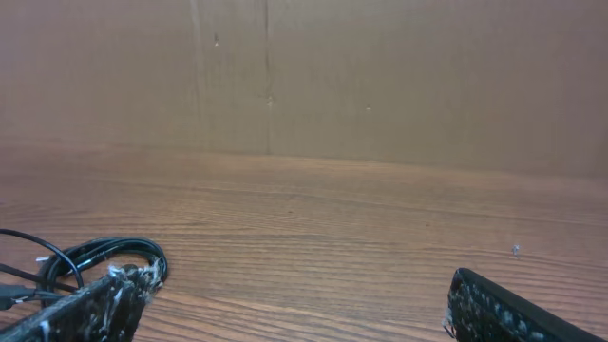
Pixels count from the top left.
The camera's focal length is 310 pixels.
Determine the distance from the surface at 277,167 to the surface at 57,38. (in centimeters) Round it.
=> 52cm
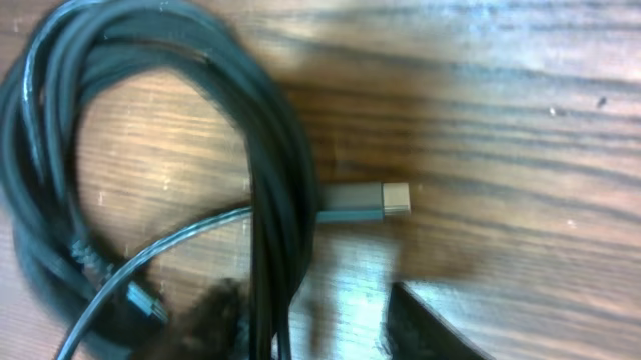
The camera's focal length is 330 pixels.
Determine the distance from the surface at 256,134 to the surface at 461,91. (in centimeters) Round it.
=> 6cm
